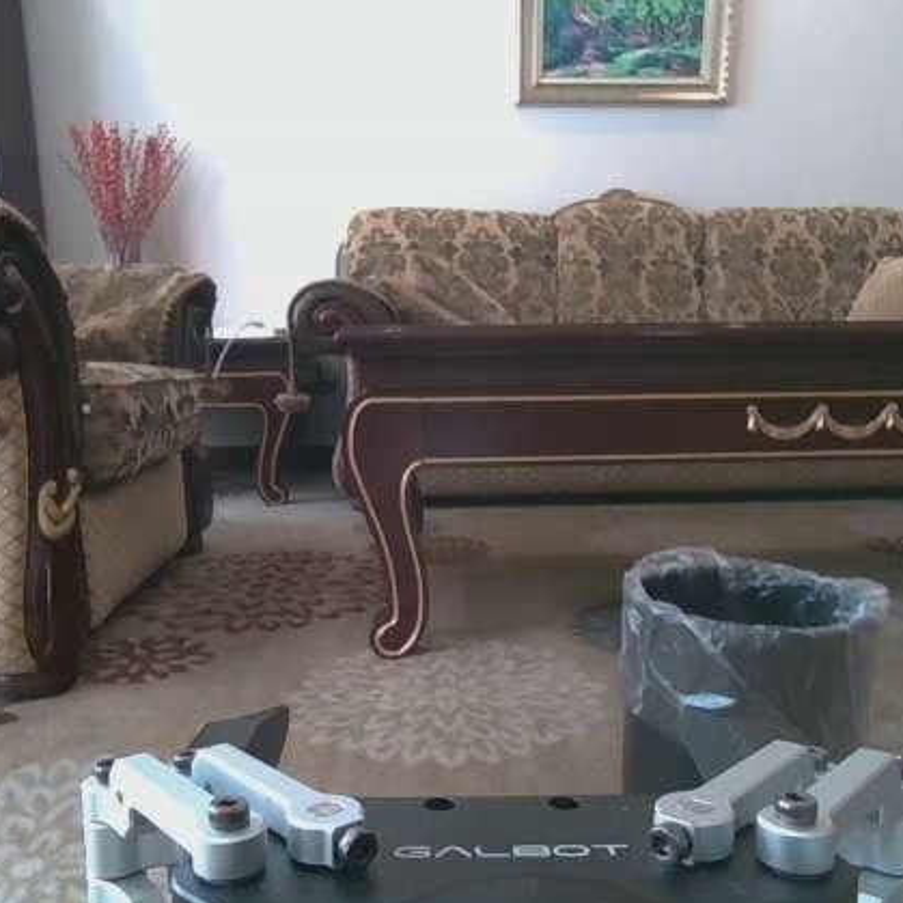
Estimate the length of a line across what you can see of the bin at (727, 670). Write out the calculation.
Real size ≈ 20.4 cm
Opposite edges: (621, 670), (869, 670)
Size in the image = 869 − 621 = 248 px
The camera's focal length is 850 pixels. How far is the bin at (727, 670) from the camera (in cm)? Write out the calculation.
Distance from the camera = focal length × real size / size in the image = 850 × 20.4 / 248 = 69.9 cm
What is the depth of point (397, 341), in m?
1.178
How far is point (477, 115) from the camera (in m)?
3.135
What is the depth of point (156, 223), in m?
3.175
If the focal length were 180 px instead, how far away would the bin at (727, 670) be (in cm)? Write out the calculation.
Distance from the camera = focal length × real size / size in the image = 180 × 20.4 / 248 = 14.8 cm
